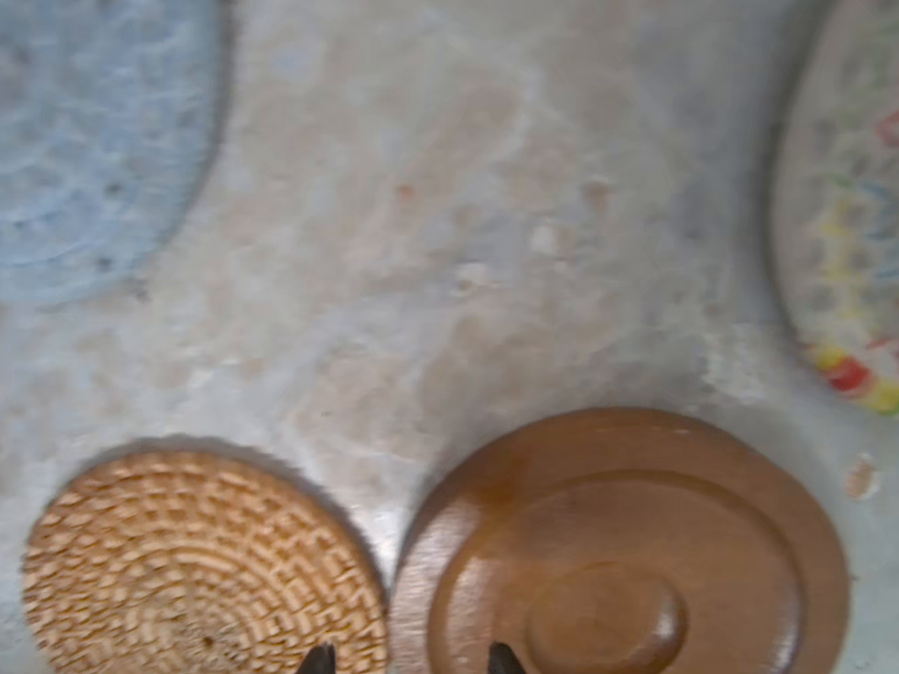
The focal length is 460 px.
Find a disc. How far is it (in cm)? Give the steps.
Location: (620, 543)
Edges: (402, 564), (844, 629)
Size in the image = √((844 − 402)² + (629 − 564)²) = 447 px
True size ≈ 10.6 cm
Distance from the camera = focal length × true size / size in the image = 460 × 10.6 / 447 = 10.9 cm
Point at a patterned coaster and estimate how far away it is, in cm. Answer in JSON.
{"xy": [191, 575], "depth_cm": 12.5}
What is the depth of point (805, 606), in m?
0.108
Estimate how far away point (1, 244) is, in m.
0.106
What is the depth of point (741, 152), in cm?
8.9
